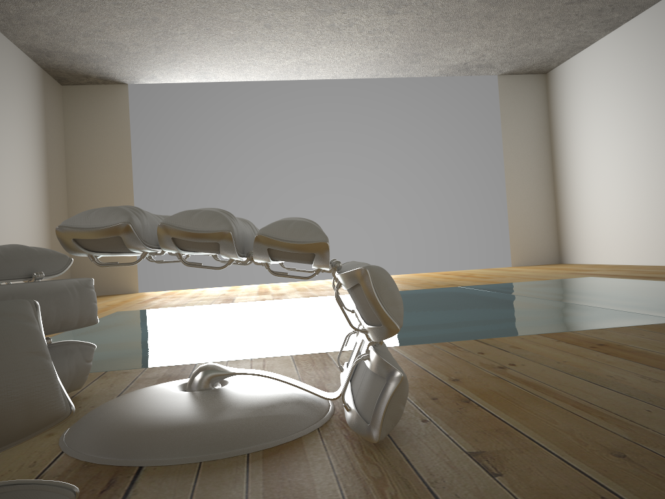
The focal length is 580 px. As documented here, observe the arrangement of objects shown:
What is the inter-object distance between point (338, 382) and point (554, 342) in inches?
30.8

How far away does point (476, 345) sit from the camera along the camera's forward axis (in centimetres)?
185

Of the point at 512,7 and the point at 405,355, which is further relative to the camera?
the point at 512,7

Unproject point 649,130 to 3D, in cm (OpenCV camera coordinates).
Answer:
(306, -98, 556)

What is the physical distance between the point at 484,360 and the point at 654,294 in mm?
1879

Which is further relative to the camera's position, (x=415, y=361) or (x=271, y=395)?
(x=415, y=361)

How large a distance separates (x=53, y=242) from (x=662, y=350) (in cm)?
594

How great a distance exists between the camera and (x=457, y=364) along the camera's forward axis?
1.57 m

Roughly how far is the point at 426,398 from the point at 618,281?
3.25 metres

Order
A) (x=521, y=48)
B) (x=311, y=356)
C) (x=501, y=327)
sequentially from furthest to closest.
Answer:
(x=521, y=48) > (x=501, y=327) > (x=311, y=356)

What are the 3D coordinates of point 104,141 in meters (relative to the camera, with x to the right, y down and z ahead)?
(-2.66, -1.05, 6.70)

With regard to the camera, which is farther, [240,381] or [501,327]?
[501,327]

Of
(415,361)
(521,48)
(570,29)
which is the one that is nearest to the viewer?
(415,361)

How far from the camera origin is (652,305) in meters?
2.56

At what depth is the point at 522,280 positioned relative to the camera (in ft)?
15.5

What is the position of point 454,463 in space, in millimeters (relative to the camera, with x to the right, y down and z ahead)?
(183, 346, 861)

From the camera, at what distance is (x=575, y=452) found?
875 mm

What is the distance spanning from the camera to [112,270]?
6.65 meters

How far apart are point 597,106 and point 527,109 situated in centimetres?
112

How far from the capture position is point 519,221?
7.31 metres

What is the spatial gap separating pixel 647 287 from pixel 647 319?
1426mm

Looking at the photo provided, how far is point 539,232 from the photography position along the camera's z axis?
7330mm

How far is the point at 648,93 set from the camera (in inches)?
218
